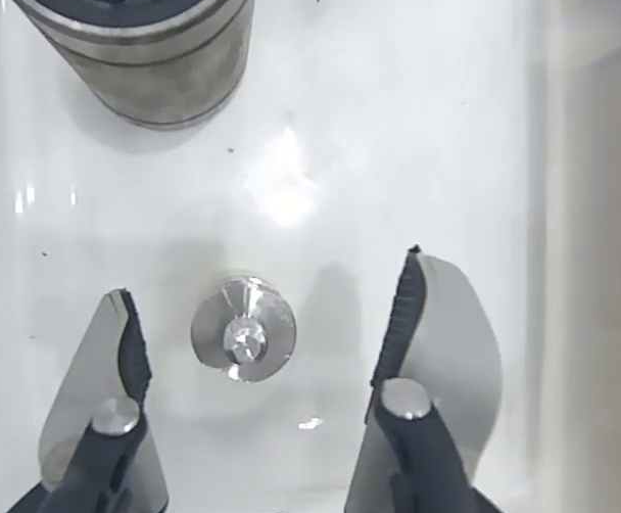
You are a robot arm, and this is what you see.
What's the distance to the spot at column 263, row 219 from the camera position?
15.8 centimeters

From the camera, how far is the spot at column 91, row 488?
7.0 centimeters

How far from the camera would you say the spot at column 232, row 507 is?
16.1 centimeters

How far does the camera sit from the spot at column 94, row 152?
14.8 centimeters

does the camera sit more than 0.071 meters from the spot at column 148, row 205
yes

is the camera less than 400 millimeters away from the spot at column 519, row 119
yes

